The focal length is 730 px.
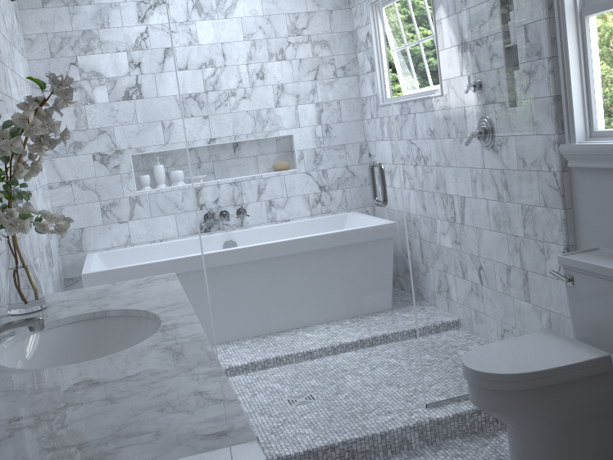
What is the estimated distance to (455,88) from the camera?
6.25 meters

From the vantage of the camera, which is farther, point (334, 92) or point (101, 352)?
point (334, 92)

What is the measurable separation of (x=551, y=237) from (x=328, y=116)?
2563 mm

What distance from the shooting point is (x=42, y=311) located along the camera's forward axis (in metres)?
2.26

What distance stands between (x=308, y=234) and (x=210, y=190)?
989 mm

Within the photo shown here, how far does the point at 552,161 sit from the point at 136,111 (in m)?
3.81

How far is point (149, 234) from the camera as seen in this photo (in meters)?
6.60

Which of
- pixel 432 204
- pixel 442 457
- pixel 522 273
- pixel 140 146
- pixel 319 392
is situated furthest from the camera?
pixel 140 146

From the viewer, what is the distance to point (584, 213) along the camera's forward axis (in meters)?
3.02

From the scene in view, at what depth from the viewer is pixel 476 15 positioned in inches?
249

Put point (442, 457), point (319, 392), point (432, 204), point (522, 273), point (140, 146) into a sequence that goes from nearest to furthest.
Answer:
point (442, 457), point (319, 392), point (522, 273), point (432, 204), point (140, 146)

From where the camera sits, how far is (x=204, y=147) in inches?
272

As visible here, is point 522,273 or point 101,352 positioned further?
point 522,273

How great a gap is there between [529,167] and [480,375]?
3634 millimetres

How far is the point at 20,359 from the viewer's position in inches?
78.4

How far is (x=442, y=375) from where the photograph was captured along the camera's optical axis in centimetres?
525

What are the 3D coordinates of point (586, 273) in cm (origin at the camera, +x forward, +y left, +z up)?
(264, -102, -16)

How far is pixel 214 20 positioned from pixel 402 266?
310 centimetres

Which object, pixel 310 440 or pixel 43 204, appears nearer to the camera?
pixel 310 440

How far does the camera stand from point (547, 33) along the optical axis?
2.99m

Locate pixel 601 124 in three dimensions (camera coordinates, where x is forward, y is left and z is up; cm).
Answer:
(548, -225, 81)

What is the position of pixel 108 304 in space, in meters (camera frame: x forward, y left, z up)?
(2.23, 0.60, -0.23)

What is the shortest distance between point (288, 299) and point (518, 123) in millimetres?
2350
